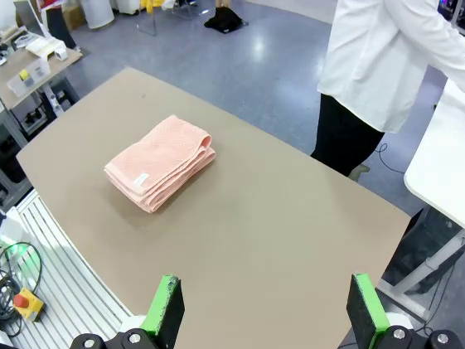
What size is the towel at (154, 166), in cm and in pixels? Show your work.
Real span: about 26.4 cm
Edges: (123, 194), (199, 127)
Apparent span = sqrt((199 - 123)^2 + (194 - 127)^2) = 101 px
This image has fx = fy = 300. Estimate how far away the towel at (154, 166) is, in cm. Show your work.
Depth = focal length * real span / apparent span = 300 * 26.4 / 101 = 78.4 cm
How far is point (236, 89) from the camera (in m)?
2.334
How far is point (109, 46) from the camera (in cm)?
298.3
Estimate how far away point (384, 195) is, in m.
1.770
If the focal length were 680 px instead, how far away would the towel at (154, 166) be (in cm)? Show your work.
Depth = focal length * real span / apparent span = 680 * 26.4 / 101 = 177.7 cm
